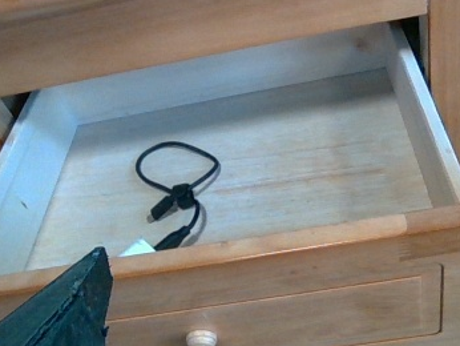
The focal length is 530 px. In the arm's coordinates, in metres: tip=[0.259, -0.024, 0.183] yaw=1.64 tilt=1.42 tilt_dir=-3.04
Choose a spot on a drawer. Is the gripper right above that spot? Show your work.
Drawer: at (380, 294)
Spot straight below the gripper: below the picture
Gap right in the picture ≈ 0.012 m
Gap up in the picture ≈ 0.115 m
Picture right, in the arm's axes = (cos(yaw), sin(yaw)) = (cos(1.64), sin(1.64)) = (-0.069, 0.998)
Picture up, in the arm's axes = (-sin(yaw), cos(yaw)) = (-0.998, -0.069)
Move = gap right × picture right + gap up × picture up = 0.012 × (-0.069, 0.998) + 0.115 × (-0.998, -0.069) = (-0.116, 0.004) m
New position = tip + move = (0.259, -0.024) + (-0.116, 0.004) = (0.143, -0.020) m
Length of the move = √((-0.116)² + 0.004²) = 0.116 m
Lined up (within 0.02 m)? 0.116 ≥ 0.02, so no
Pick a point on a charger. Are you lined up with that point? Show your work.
Charger: at (174, 189)
Spot straight below the gripper: below the picture
Gap right in the picture ≈ -0.142 m
Gap up in the picture ≈ 0.261 m
Picture right, in the arm's axes = (cos(yaw), sin(yaw)) = (cos(1.64), sin(1.64)) = (-0.069, 0.998)
Picture up, in the arm's axes = (-sin(yaw), cos(yaw)) = (-0.998, -0.069)
Move = gap right × picture right + gap up × picture up = -0.142 × (-0.069, 0.998) + 0.261 × (-0.998, -0.069) = (-0.251, -0.160) m
New position = tip + move = (0.259, -0.024) + (-0.251, -0.160) = (0.008, -0.184) m
Length of the move = √((-0.251)² + (-0.160)²) = 0.298 m
Lined up (within 0.02 m)? 0.298 ≥ 0.02, so no
